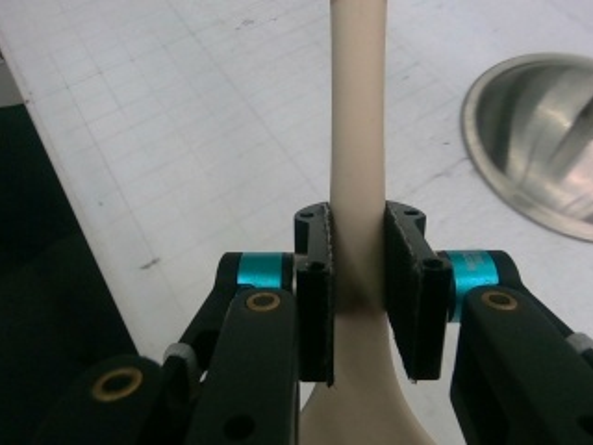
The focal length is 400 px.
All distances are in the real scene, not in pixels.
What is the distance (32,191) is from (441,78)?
342 millimetres

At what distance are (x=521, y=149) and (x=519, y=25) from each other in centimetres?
12.4

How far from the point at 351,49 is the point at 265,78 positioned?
19.9 centimetres

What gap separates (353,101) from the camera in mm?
92

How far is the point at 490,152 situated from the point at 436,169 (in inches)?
1.36

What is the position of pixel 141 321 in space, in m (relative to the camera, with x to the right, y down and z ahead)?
(-0.077, 0.049, 0.204)

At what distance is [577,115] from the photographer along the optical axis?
9.58 inches

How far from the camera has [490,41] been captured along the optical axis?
0.287 meters

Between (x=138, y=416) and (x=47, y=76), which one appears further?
(x=47, y=76)

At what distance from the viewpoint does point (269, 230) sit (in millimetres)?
224

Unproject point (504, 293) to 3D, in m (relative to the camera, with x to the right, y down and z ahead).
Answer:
(0.036, 0.012, 0.068)

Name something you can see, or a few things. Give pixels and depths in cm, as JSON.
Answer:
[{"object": "spoon", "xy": [358, 119], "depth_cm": 9.2}]

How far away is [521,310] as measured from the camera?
0.064 m

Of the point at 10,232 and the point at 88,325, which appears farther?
the point at 10,232

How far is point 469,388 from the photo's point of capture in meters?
0.067

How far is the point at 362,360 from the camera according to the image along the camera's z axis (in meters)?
0.098

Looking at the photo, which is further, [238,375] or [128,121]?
[128,121]

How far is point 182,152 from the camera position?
9.90 inches
